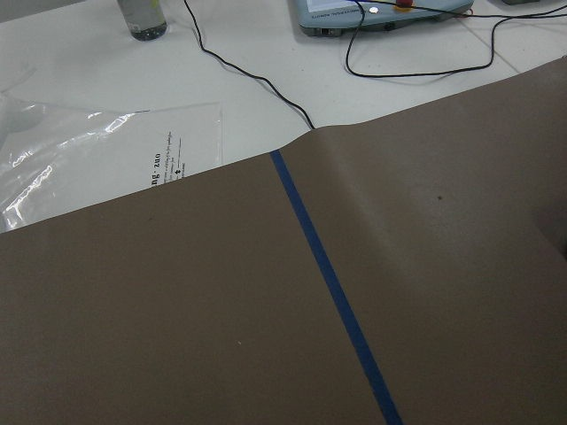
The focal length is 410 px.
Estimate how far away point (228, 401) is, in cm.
28.6
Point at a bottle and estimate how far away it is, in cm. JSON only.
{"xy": [144, 18], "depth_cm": 72.5}
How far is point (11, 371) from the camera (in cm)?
31.4
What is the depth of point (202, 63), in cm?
70.1
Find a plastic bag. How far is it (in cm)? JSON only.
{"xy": [67, 159], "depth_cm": 56.7}
